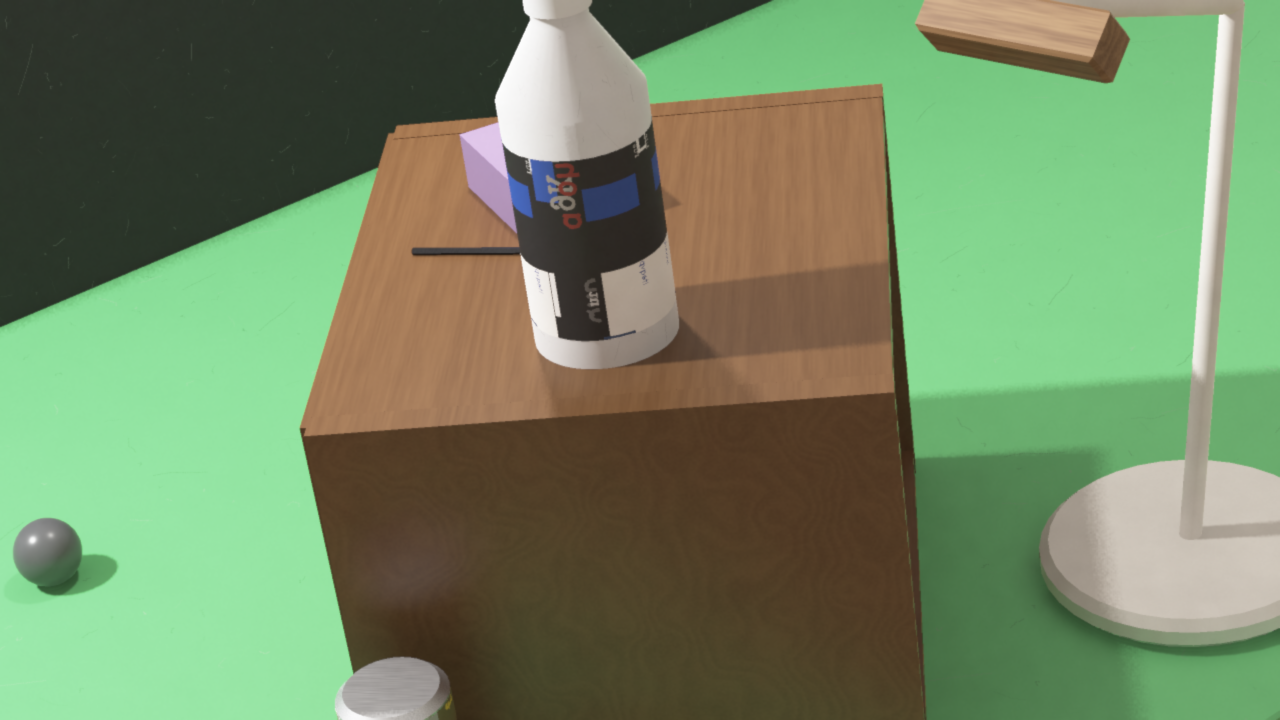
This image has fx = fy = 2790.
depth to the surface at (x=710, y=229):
138 cm
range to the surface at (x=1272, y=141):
191 cm
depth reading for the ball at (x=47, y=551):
160 cm
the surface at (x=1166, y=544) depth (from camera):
149 cm
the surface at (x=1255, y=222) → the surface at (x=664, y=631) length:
67 cm
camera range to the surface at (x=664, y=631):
131 cm
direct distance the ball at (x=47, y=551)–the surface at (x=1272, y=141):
87 cm
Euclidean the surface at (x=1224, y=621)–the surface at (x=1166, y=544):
7 cm
